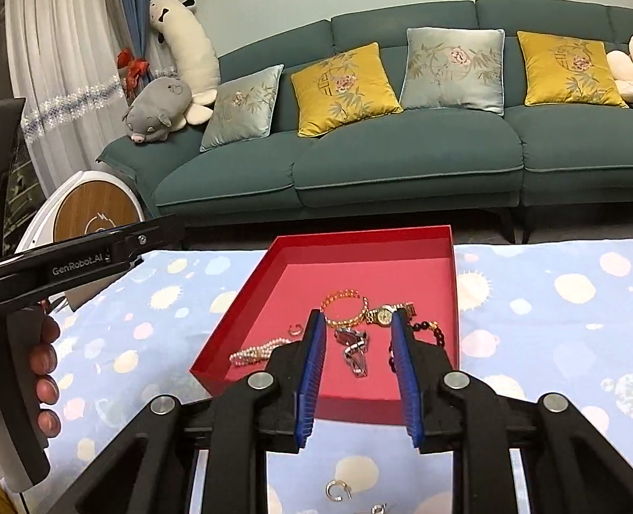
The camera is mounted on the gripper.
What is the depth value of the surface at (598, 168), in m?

0.632 meters

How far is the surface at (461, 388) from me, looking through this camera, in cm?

7.1 centimeters

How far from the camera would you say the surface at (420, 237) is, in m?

0.399 meters

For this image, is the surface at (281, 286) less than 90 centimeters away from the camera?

Yes

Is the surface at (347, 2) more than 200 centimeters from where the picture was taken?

No

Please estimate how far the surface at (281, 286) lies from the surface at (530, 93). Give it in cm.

115.5 centimeters

